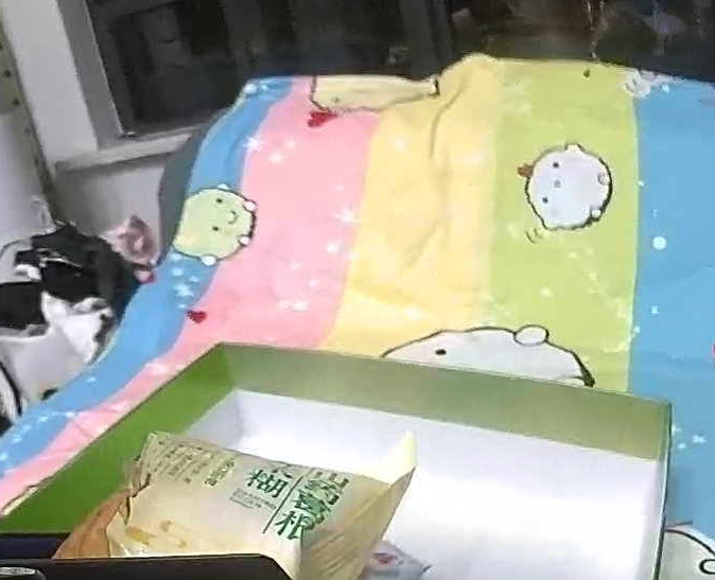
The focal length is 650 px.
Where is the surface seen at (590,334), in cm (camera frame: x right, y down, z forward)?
(18.7, 2.6, 50.4)

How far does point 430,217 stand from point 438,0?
704mm

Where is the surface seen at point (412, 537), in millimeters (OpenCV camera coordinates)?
(31, 125, 322)

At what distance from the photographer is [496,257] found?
0.54 metres

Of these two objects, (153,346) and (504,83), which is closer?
(153,346)

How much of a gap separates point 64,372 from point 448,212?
1.374ft

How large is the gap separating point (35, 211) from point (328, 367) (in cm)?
89.5

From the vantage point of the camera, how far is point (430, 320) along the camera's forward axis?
0.55 m

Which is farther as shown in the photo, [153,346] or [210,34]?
[210,34]

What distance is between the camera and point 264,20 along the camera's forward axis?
122.6cm

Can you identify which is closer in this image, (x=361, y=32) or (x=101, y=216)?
(x=361, y=32)

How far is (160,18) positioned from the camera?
49.18 inches

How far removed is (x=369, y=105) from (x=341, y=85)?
7.1 cm

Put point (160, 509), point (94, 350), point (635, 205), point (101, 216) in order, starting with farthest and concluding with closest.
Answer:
point (101, 216) > point (94, 350) > point (635, 205) > point (160, 509)

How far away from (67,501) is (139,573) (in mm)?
241

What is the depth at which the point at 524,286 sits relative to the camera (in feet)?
1.74

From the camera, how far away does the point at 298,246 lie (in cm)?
59.6

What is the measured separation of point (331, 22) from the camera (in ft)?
3.95

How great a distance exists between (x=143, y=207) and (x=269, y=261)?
78.2cm

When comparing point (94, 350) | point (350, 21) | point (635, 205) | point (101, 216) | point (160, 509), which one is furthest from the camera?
point (101, 216)

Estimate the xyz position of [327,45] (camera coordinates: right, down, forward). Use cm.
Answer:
(-3.6, -48.4, 122.8)

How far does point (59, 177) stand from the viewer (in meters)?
1.29

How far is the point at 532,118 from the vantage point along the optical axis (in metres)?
0.56
